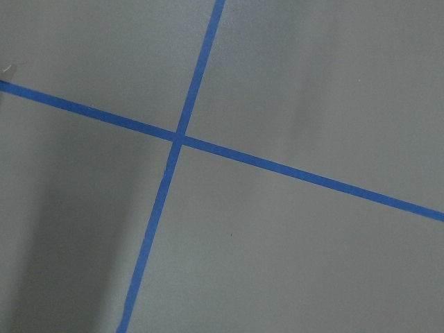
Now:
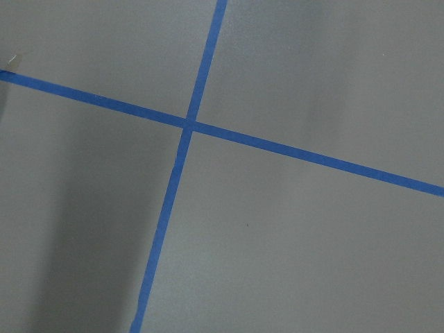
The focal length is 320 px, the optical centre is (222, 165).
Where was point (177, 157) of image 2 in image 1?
[166, 169]
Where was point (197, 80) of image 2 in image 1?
[187, 97]
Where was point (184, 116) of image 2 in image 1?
[174, 130]
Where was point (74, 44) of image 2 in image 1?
[69, 57]
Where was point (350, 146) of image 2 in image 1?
[328, 163]
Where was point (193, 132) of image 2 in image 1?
[183, 146]
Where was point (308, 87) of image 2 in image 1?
[291, 107]
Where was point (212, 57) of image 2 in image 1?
[202, 76]
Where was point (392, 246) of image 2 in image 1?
[364, 257]
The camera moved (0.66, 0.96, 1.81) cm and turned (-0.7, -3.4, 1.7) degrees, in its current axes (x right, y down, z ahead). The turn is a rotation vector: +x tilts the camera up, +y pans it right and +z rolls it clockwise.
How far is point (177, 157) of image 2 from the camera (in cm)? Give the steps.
Match in image 1: (166, 169)
Lens distortion: small
Without the rotation = (166, 169) rotated by (0.7, 3.4, -1.7) degrees = (185, 166)
Parallax in y = 166 - 157 = 9 px, too small to triangulate
Estimated depth ≈ 32.4 cm
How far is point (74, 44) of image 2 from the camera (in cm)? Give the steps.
Match in image 1: (69, 57)
Lens distortion: small
Without the rotation = (69, 57) rotated by (0.7, 3.4, -1.7) degrees = (88, 60)
Parallax in y = 60 - 44 = 16 px
Pixels from centre = 60 - 165 = -105 px
Depth = (focal length · move down - pixels from centre · move ahead) / parallax = (320 · 0.96 - (-105) · 1.81) / 16 = (307.2 - (-190.05)) / 16 = 497.25 / 16 = 31.1 cm
